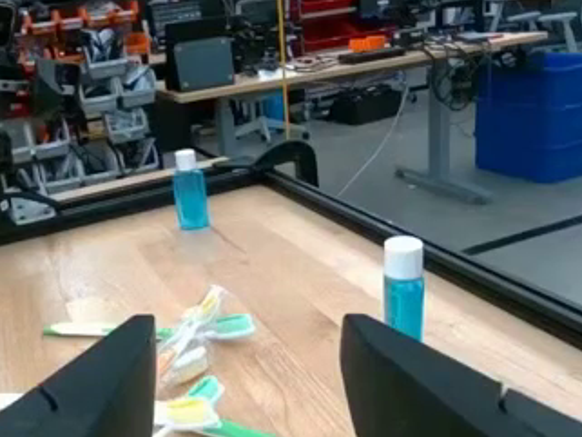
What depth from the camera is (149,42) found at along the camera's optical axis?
7.889ft

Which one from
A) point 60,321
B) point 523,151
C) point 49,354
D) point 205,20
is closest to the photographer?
point 49,354

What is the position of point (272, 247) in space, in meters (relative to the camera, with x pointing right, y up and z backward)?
(-0.021, -0.030, -0.613)

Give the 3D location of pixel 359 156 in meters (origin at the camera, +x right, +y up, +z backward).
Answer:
(0.433, 0.407, -4.060)

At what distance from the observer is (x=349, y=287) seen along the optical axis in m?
0.520

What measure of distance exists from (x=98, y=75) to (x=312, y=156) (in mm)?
1605

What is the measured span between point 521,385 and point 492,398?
33.6cm

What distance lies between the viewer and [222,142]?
107.91 inches

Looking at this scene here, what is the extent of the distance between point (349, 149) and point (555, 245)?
1861 mm

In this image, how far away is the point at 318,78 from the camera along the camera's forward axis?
247.2 centimetres

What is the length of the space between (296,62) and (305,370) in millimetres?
2452

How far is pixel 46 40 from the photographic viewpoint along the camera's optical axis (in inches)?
83.71

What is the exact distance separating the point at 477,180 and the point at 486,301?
3.083 metres

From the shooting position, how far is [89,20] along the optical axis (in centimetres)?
213.7

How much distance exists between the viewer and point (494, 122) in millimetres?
3421

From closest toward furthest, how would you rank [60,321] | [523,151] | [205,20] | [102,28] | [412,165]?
1. [60,321]
2. [102,28]
3. [205,20]
4. [523,151]
5. [412,165]

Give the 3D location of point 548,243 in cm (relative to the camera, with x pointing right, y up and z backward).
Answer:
(103.1, -10.7, -260.6)

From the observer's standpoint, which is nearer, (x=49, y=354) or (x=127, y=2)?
(x=49, y=354)

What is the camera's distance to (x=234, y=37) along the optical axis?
2.582 metres

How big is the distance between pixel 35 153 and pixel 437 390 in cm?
230.4

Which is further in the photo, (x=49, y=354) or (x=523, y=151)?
(x=523, y=151)

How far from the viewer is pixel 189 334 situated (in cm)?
41.2

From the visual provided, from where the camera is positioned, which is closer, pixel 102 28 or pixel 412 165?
pixel 102 28
